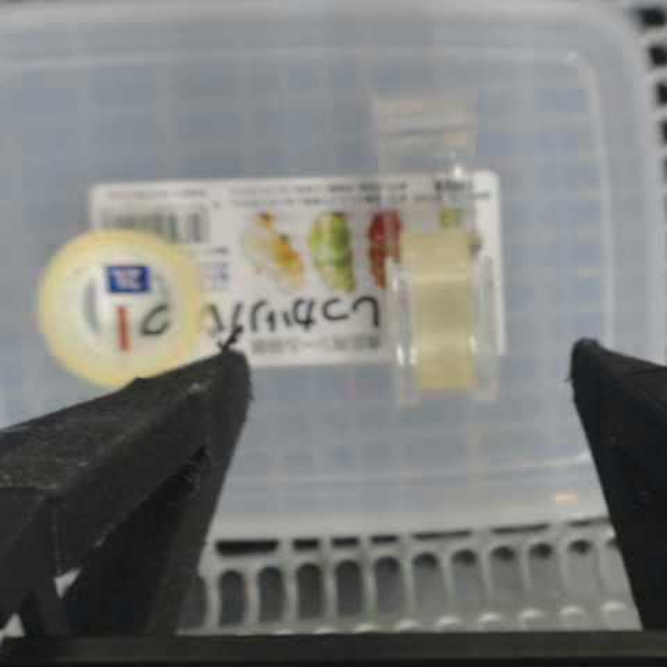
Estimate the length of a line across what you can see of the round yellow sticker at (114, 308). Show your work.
Real size: about 4.3 cm
Edge pixels: (38, 308), (200, 308)
Size in pixels = 200 - 38 = 162 px
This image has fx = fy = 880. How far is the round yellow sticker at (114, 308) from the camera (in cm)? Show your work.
Distance = focal length * real size / size in pixels = 880 * 4.3 / 162 = 23.4 cm
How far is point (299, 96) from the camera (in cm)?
25.4
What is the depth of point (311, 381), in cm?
25.7
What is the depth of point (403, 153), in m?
0.254
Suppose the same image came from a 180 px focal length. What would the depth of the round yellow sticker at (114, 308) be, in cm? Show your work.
Distance = focal length * real size / size in pixels = 180 * 4.3 / 162 = 4.8 cm
